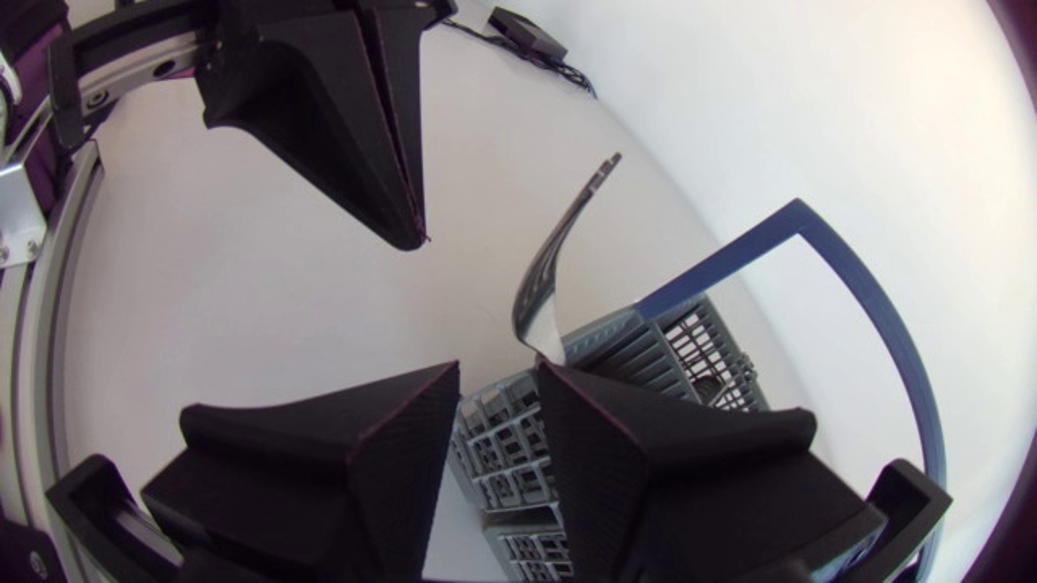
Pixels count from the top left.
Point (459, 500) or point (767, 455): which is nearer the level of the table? point (459, 500)
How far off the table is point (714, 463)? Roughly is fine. approximately 185 millimeters
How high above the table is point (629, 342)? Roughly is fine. approximately 107 millimeters
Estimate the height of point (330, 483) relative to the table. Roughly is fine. approximately 162 millimeters
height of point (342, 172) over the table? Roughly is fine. approximately 139 millimeters
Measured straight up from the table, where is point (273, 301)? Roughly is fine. approximately 0 millimeters
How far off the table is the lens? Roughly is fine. approximately 211 millimeters
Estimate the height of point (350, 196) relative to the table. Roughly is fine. approximately 133 millimeters
